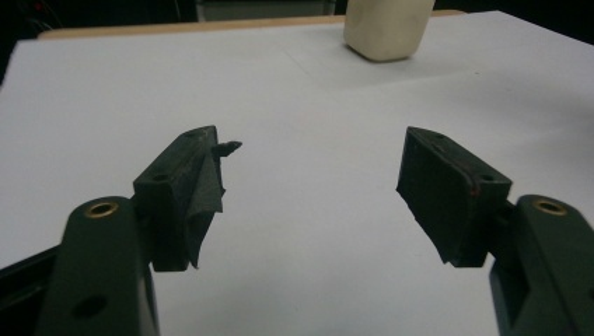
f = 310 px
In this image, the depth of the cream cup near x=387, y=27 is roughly 0.343 m.
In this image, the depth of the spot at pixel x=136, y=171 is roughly 0.206 m.
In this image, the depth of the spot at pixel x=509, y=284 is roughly 0.069 m.
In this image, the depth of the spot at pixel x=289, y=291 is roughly 0.153 m.
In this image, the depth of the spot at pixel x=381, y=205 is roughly 0.203 m.
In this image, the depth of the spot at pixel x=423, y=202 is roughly 0.095 m.
